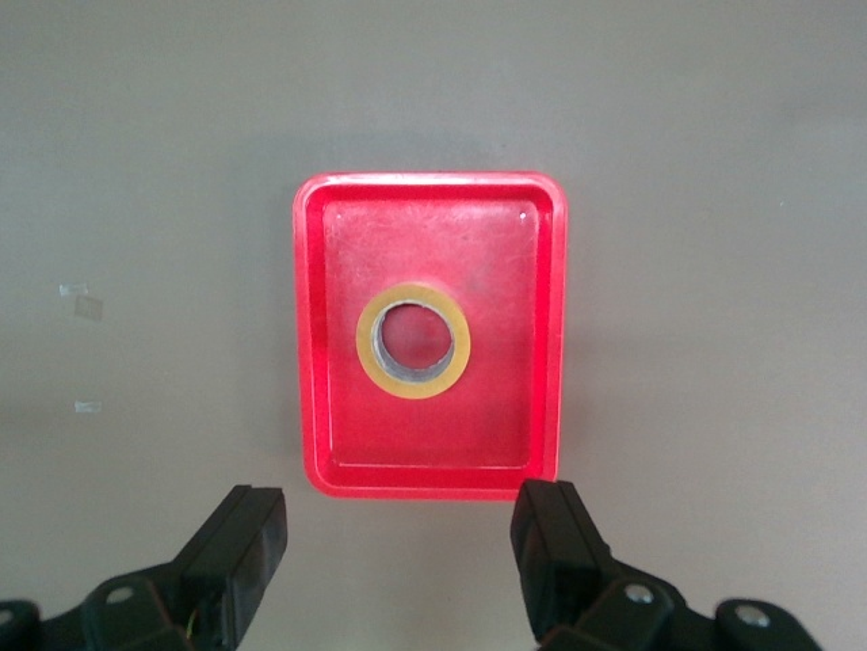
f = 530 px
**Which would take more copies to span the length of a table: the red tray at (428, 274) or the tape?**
the tape

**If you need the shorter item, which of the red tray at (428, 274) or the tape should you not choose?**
the red tray

